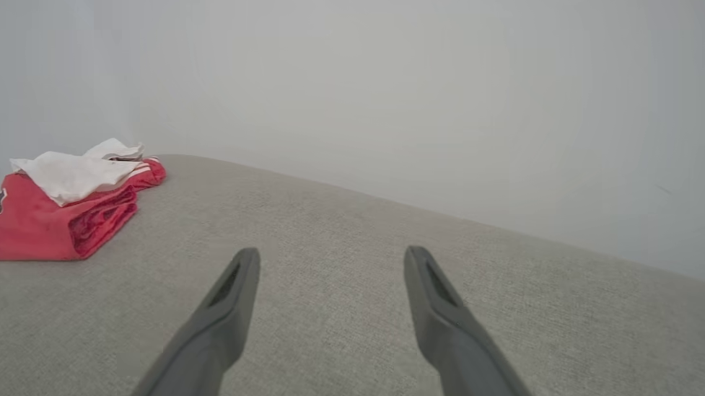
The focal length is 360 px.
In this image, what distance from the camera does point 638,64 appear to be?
40.2cm

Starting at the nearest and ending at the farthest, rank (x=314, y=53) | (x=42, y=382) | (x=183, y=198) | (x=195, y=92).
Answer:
(x=42, y=382) < (x=183, y=198) < (x=314, y=53) < (x=195, y=92)

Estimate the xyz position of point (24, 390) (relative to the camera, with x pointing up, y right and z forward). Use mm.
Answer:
(-128, -216, 214)

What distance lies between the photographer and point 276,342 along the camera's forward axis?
241 millimetres

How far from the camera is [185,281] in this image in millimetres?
291

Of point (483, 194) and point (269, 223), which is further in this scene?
point (483, 194)

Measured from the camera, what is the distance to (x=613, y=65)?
411 millimetres

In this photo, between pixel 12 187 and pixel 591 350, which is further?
pixel 12 187

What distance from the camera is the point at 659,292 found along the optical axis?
0.985ft

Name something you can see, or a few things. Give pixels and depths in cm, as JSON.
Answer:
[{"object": "garment", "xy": [44, 218], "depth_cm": 33.2}]

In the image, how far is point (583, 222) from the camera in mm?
490

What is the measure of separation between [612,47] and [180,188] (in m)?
0.528

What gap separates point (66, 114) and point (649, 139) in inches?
42.10

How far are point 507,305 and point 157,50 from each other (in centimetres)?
77.2

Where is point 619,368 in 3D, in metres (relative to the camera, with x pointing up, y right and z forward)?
(-0.107, 0.166, 0.231)

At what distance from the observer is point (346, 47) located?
523 mm

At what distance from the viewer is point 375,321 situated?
257mm

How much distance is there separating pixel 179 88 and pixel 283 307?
633 mm
